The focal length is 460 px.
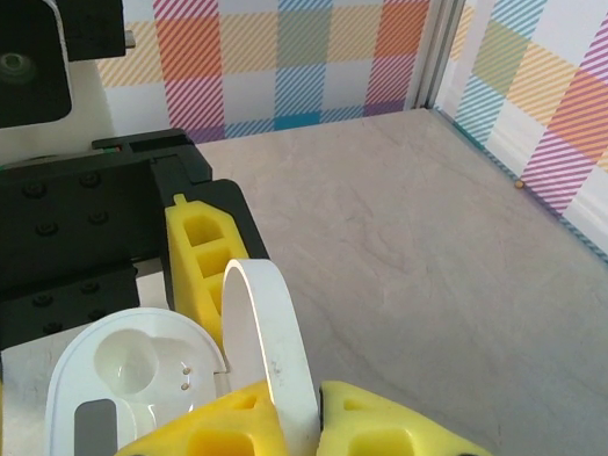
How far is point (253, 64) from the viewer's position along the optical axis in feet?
2.307

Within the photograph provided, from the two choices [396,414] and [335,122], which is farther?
[335,122]

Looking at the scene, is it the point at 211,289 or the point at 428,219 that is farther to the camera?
the point at 428,219

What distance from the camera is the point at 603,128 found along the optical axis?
1.855 ft

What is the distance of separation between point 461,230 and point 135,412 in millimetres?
544

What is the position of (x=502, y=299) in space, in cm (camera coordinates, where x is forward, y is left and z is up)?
(51.2, -22.3, -8.1)

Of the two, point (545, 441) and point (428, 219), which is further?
point (428, 219)

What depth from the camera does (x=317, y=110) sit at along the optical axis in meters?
0.807

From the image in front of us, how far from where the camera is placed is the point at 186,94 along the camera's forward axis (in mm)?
692

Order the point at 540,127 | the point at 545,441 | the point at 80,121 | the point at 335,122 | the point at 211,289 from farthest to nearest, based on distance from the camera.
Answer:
the point at 335,122, the point at 540,127, the point at 545,441, the point at 80,121, the point at 211,289

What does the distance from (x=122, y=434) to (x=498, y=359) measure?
1.421 ft

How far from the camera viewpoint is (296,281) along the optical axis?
1.669 ft

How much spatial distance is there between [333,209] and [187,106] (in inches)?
11.59

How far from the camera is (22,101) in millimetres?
110

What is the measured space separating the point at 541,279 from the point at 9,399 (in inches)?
22.32

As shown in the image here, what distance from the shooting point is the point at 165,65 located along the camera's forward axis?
2.133 feet

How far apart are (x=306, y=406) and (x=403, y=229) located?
0.525 metres

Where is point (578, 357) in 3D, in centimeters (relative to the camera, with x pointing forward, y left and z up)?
(46.5, -28.0, -13.3)

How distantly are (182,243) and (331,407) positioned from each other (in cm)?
7.2

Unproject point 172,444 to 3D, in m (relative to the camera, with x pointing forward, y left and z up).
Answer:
(0.065, 0.019, -0.032)

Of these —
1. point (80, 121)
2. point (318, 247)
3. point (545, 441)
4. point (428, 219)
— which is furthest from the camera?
point (428, 219)

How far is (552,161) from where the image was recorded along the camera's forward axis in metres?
0.640

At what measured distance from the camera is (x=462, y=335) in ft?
1.554
